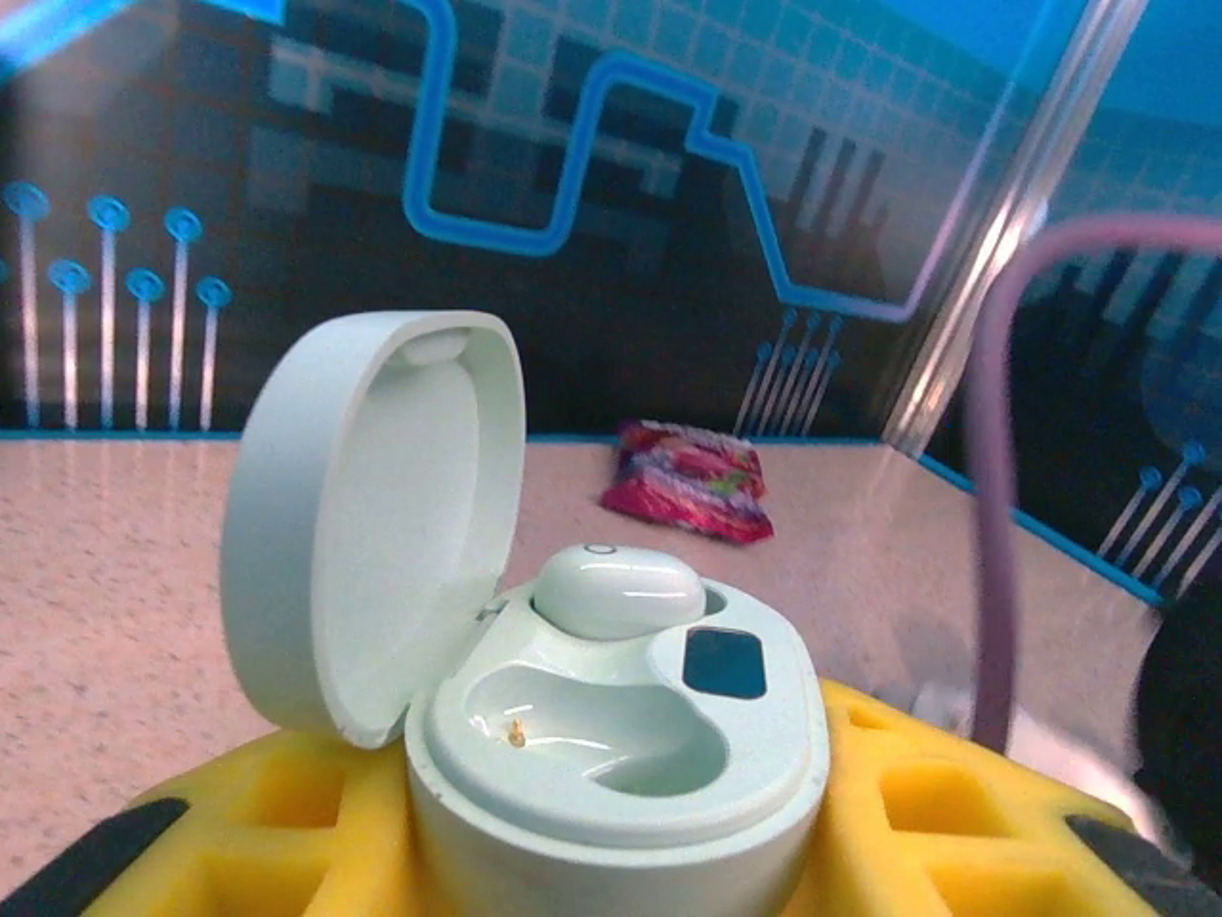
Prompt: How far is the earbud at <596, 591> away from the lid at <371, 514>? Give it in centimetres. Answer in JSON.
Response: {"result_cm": 2.6}

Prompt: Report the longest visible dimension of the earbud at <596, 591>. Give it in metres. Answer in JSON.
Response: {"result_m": 0.020}

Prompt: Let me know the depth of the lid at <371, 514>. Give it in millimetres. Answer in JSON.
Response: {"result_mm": 75}

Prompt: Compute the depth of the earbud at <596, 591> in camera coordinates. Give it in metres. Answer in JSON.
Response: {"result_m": 0.084}

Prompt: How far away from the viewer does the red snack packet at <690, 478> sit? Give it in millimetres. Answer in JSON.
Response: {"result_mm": 536}

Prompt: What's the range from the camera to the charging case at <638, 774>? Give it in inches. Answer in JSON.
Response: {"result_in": 2.6}

